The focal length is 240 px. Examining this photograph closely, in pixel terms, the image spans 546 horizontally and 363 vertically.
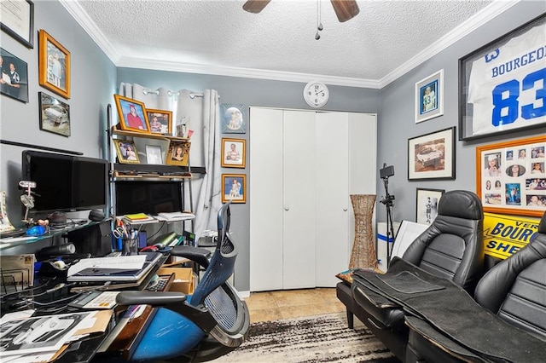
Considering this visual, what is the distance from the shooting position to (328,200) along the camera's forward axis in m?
3.07

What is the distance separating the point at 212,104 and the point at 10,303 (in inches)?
89.8

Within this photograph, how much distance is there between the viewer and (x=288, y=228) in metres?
2.99

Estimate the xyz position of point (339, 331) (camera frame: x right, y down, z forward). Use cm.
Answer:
(59, 132, 212)

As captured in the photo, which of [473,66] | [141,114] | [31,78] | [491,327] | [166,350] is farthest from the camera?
[141,114]

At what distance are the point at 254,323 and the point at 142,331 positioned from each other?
56.1 inches

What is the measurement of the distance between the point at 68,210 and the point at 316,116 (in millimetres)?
2603

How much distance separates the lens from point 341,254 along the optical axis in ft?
10.1

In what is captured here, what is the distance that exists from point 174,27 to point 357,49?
175 centimetres

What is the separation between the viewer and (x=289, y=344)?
6.41 feet

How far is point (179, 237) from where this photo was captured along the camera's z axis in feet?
7.97

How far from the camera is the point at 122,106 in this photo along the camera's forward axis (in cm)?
221

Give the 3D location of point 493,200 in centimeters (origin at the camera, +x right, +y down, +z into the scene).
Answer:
(168, 15, 185)

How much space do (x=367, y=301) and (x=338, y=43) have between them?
2.24 meters

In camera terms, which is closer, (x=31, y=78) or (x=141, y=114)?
(x=31, y=78)

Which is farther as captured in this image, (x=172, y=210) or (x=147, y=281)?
(x=172, y=210)

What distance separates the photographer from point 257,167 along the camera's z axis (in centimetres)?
294

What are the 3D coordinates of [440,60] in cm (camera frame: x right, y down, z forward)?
(162, -117, 234)

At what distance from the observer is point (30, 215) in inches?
49.1

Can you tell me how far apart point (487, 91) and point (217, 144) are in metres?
2.48

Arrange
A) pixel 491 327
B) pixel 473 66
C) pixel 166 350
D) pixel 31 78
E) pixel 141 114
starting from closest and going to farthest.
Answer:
pixel 166 350
pixel 491 327
pixel 31 78
pixel 473 66
pixel 141 114

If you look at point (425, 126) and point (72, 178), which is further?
point (425, 126)

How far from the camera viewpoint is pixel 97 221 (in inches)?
66.2
